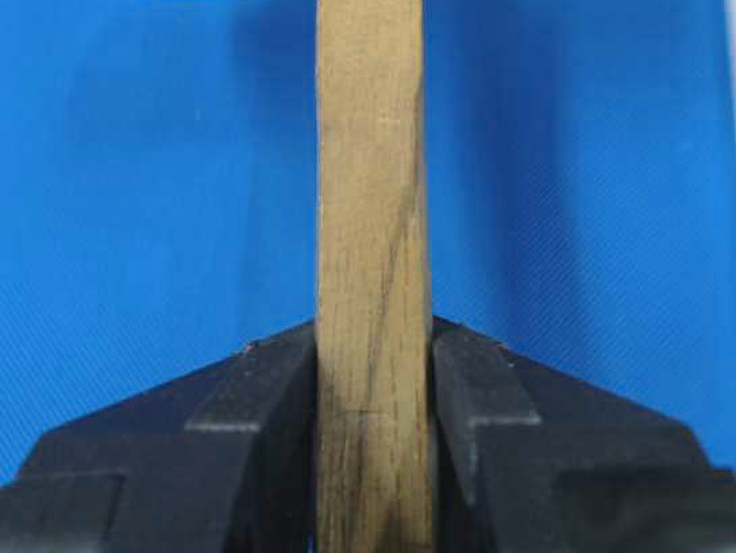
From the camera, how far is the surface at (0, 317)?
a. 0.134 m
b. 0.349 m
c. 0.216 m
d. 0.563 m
c.

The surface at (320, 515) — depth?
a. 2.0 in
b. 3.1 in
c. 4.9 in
c.

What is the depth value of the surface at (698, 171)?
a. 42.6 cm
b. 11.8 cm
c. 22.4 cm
c.

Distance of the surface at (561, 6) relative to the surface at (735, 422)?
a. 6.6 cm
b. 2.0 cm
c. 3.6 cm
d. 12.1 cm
d.

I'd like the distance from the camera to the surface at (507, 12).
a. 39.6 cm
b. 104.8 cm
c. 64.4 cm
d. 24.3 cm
d.

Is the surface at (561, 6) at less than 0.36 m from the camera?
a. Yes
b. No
a.

